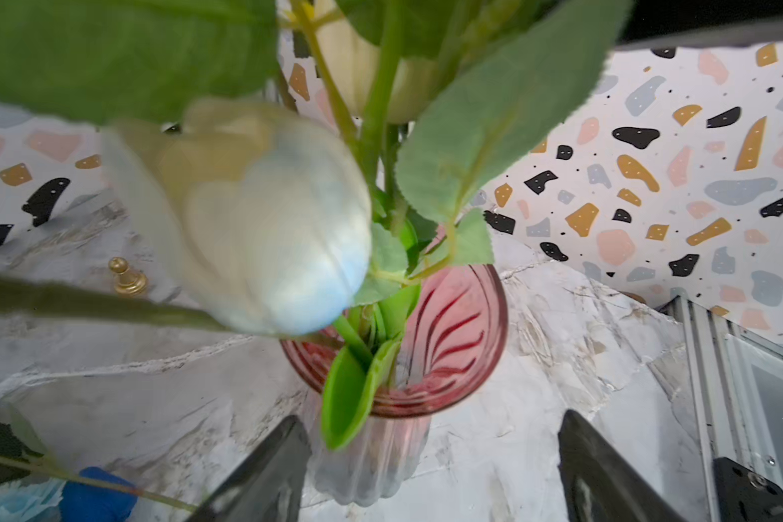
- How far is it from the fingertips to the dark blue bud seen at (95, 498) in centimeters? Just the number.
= 26.7
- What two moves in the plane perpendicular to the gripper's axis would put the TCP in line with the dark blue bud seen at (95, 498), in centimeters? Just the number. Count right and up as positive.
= [-21.5, -14.7]
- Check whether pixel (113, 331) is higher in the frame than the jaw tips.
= yes
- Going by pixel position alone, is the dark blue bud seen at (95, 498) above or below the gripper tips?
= below
